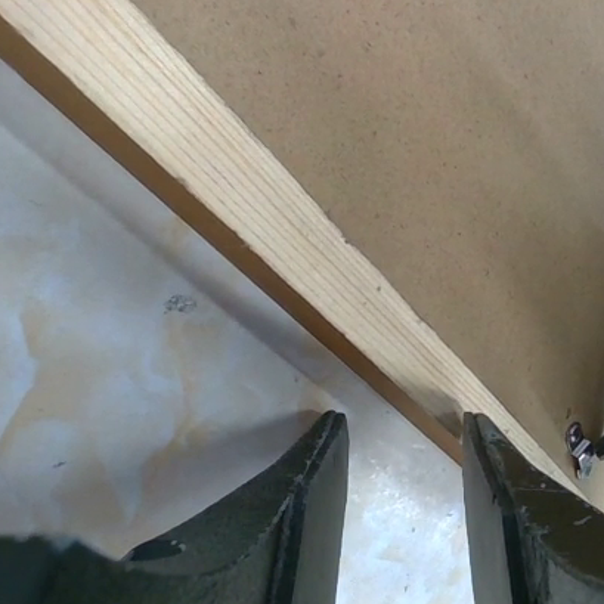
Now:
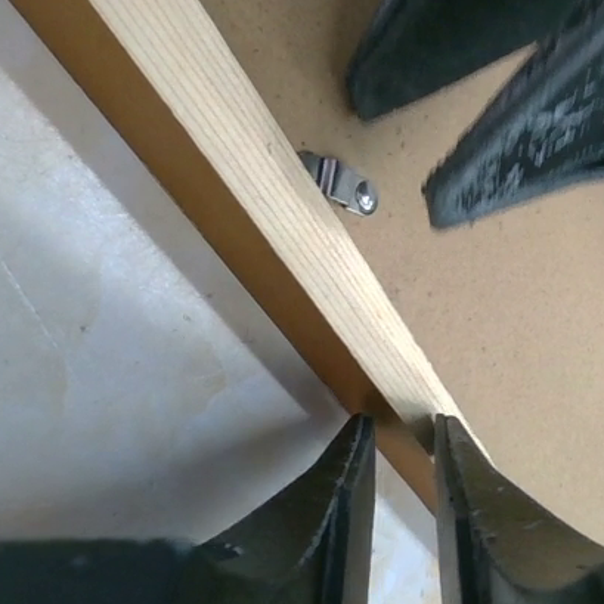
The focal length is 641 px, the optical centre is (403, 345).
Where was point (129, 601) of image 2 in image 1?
on the gripper
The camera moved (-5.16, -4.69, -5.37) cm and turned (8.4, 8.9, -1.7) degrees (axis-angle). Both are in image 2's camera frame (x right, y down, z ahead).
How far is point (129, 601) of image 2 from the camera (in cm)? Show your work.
Same point in image 1: it moves with the camera, so can't triangulate
Depth ≈ 3.1 cm
